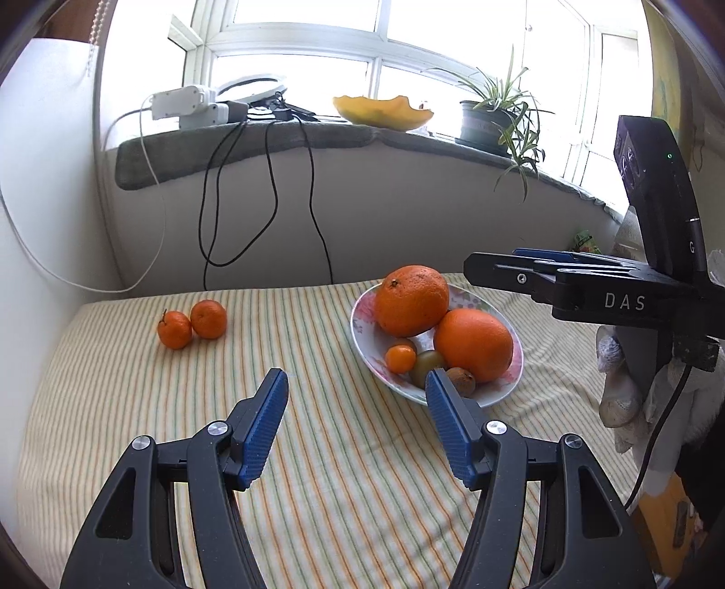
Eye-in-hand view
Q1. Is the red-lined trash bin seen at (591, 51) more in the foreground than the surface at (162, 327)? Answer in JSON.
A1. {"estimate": null}

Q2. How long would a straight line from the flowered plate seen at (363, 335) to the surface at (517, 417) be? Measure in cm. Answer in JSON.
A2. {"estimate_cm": 16.5}

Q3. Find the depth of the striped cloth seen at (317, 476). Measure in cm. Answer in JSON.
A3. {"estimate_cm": 16.5}

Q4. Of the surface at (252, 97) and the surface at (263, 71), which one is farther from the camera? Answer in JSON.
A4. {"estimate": "surface at (263, 71)"}

